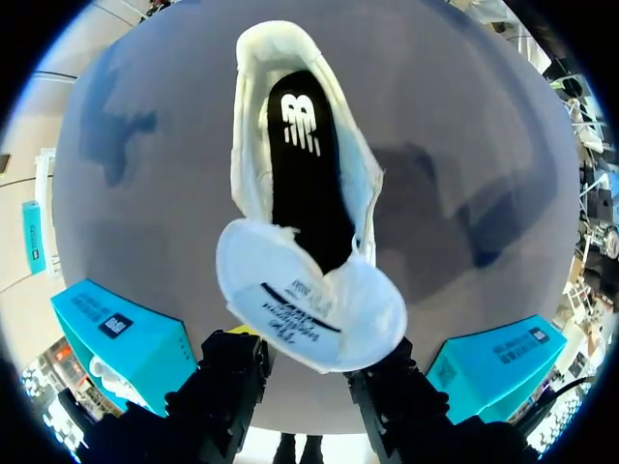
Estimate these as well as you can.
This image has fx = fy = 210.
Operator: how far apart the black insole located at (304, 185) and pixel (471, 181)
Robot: ~209 mm
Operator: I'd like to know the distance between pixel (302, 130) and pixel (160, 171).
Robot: ~196 mm
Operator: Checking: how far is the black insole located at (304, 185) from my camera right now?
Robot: ~169 mm
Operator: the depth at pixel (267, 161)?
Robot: ~169 mm
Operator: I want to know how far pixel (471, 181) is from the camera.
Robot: ~187 mm
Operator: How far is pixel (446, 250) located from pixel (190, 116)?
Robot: ~356 mm
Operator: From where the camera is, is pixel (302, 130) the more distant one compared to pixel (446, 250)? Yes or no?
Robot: no
